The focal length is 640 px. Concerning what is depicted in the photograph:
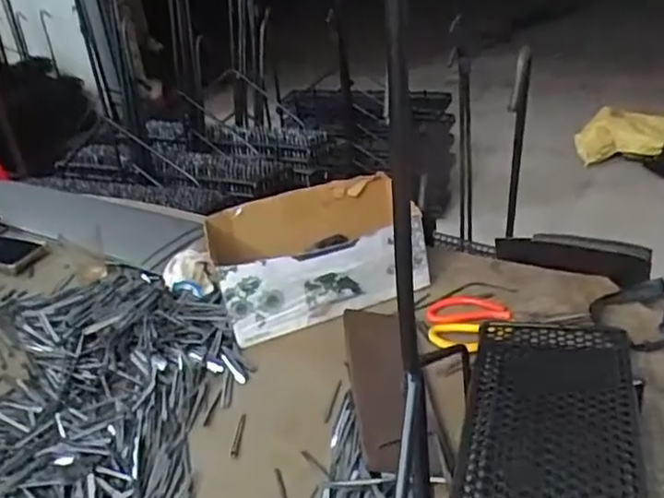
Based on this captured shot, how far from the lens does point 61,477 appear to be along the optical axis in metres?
0.653

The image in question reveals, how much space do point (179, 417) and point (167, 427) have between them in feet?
0.057

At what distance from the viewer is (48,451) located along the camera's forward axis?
2.277 feet

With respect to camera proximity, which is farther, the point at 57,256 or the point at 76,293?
the point at 57,256

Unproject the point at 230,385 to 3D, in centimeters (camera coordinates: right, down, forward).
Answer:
(-12.5, 16.7, 78.6)

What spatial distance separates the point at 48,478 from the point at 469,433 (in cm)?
42.7

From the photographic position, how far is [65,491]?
25.09 inches

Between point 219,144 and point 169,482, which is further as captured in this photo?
point 219,144

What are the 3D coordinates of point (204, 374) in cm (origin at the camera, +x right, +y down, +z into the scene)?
(-16.0, 15.8, 80.4)

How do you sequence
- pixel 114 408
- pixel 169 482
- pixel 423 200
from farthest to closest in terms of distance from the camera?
1. pixel 423 200
2. pixel 114 408
3. pixel 169 482

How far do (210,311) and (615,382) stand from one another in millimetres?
532

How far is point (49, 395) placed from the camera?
799 mm

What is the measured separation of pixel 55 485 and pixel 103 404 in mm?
136

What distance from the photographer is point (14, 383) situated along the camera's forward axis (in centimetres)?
83.6

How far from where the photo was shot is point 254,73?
2074 mm

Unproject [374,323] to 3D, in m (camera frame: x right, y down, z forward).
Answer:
(0.054, 0.094, 0.809)

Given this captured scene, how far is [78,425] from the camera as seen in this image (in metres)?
0.738

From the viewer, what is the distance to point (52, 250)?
1.144 m

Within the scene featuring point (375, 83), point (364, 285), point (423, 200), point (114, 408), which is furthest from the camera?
point (375, 83)

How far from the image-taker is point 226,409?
0.751 m

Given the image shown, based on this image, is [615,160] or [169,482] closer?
[169,482]

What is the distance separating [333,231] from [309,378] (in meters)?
0.298

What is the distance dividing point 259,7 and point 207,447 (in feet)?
5.626
